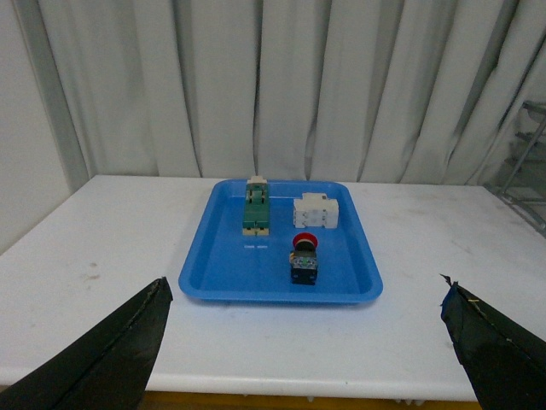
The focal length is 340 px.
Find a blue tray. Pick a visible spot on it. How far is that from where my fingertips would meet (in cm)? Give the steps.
Where the fingertips would meet: at (302, 281), depth ≈ 10.2 cm
Blue tray: at (230, 265), depth ≈ 50.8 cm
Forward = object depth - fingertip depth = 50.8 - 10.2 = 40.6 cm
Right of the fingertips ≈ -7.1 cm
Down from the fingertips ≈ 6.1 cm
Straight-line distance = sqrt(forward^2 + right^2 + down^2) = sqrt(40.6^2 + (-7.1)^2 + 6.1^2) = 41.7 cm
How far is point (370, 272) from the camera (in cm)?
45.4
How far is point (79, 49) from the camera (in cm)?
60.2
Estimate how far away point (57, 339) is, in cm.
39.3
